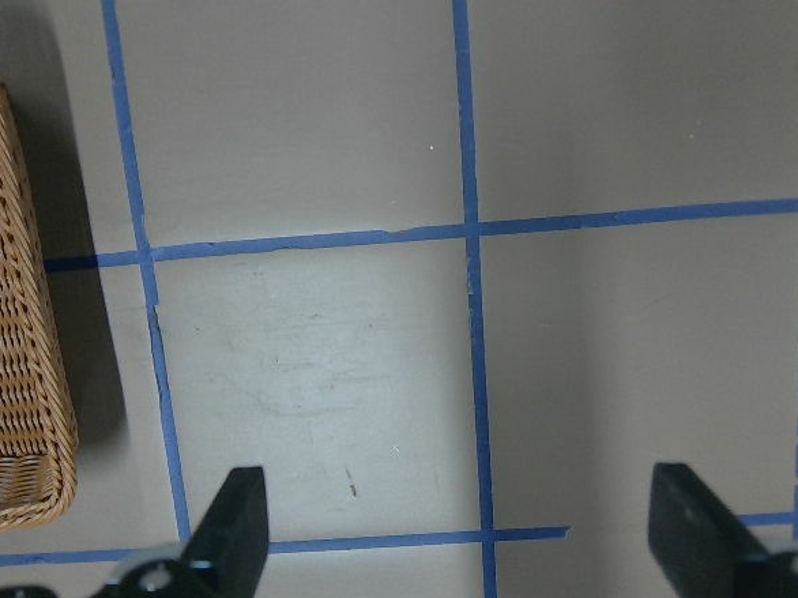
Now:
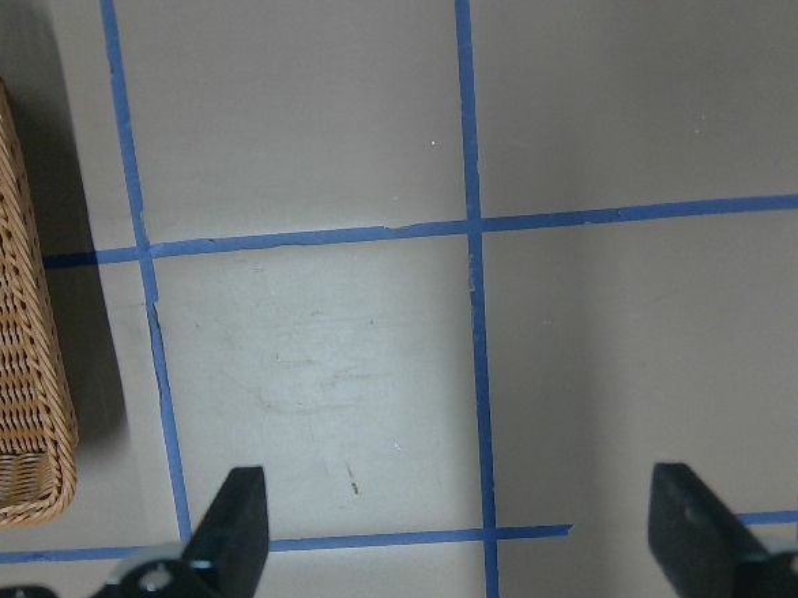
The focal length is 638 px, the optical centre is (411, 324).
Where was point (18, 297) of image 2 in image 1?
[19, 300]
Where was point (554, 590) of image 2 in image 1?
[552, 592]
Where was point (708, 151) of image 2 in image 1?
[703, 156]
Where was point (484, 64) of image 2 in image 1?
[481, 70]
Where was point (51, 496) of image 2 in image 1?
[51, 498]
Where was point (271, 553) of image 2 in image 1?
[271, 555]
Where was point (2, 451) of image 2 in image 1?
[2, 453]
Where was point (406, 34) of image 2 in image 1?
[404, 40]
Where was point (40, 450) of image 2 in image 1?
[40, 452]
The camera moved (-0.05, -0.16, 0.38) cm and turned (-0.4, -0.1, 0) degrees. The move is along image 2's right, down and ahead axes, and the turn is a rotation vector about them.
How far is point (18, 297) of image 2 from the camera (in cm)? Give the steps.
In image 1: (19, 300)
Lens distortion: small
With the camera's turn undone = (19, 300) rotated by (0.4, 0.1, 0) degrees = (20, 296)
Parallax in x = 20 - 18 = 2 px, too small to triangulate
Depth by eye ≈ 42.1 cm
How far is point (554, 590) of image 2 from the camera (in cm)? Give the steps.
In image 1: (552, 592)
Lens distortion: small
With the camera's turn undone = (552, 592) rotated by (0.4, 0.1, 0) degrees = (553, 587)
Parallax in y = 587 - 590 = -3 px, too small to triangulate
Depth by eye ≈ 50.8 cm
